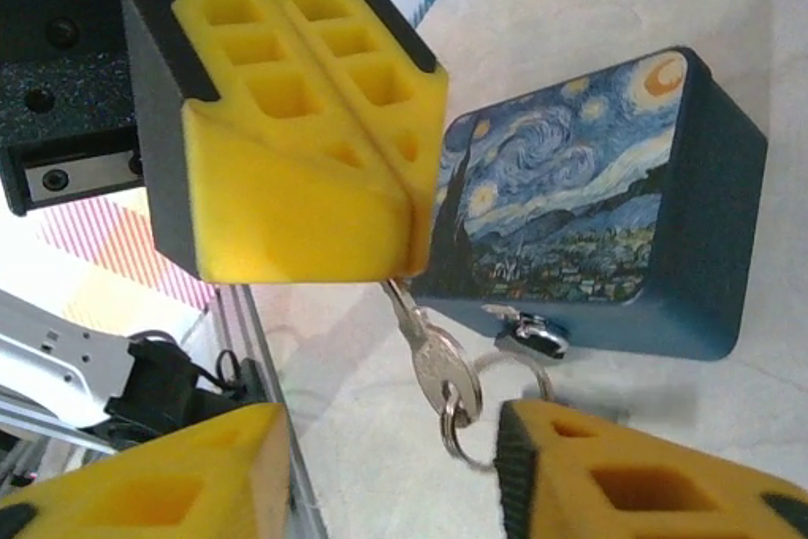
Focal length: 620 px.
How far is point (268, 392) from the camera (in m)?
0.598
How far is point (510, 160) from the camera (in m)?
0.343
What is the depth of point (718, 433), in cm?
26.3
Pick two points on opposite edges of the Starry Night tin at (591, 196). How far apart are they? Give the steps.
True size ≈ 14.2 cm
Edges: (572, 344), (609, 69)
Size in the image = √((609 - 572)² + (344 - 69)²) = 277 px
